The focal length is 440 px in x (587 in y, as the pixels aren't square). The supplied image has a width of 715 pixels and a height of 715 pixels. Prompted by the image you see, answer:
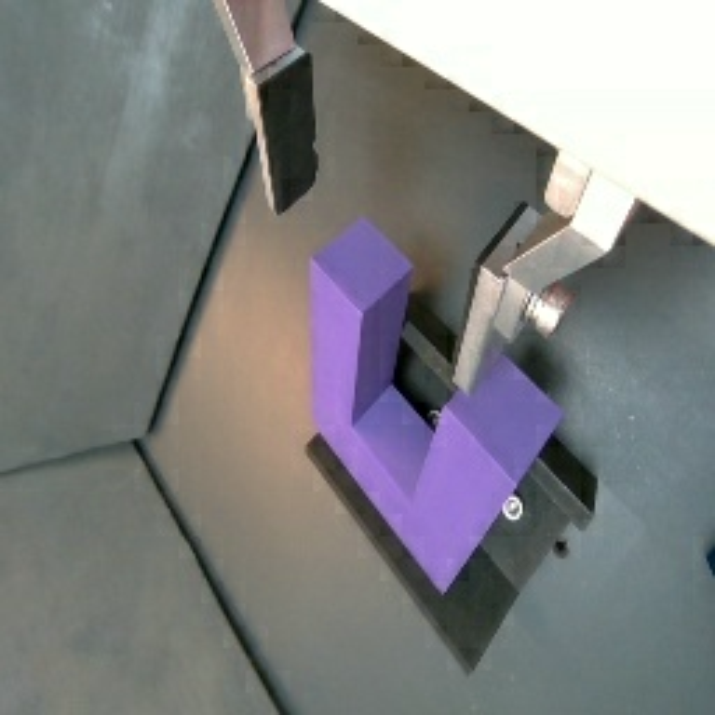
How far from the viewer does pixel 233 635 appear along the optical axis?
0.327m

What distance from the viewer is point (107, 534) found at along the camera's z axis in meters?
0.357

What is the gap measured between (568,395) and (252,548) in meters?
0.231

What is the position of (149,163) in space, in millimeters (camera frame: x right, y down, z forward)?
(-141, -102, 304)

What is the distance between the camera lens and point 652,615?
19.7cm

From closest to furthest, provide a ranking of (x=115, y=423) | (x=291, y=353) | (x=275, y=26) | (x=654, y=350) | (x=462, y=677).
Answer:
(x=275, y=26) < (x=654, y=350) < (x=462, y=677) < (x=291, y=353) < (x=115, y=423)

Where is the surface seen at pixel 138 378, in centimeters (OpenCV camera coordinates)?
(-17.5, 1.3, 35.9)

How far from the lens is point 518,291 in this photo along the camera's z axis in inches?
3.90

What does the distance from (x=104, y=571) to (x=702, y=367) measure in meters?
0.402

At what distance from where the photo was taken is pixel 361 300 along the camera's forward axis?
167 mm

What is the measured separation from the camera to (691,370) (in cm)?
18.8

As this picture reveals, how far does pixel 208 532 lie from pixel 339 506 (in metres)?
0.131

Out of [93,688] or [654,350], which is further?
[93,688]

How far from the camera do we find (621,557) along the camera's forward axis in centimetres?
20.3

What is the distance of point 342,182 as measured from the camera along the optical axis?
0.277m

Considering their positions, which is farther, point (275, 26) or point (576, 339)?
point (576, 339)

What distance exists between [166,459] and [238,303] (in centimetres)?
13.3

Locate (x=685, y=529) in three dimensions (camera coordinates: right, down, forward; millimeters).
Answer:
(148, 57, 190)

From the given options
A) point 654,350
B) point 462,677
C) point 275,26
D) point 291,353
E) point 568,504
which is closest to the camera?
point 275,26

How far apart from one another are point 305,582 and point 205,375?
0.144 meters

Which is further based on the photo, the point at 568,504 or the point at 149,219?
the point at 149,219

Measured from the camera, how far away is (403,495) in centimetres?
20.3

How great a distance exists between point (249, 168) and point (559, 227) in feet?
0.885
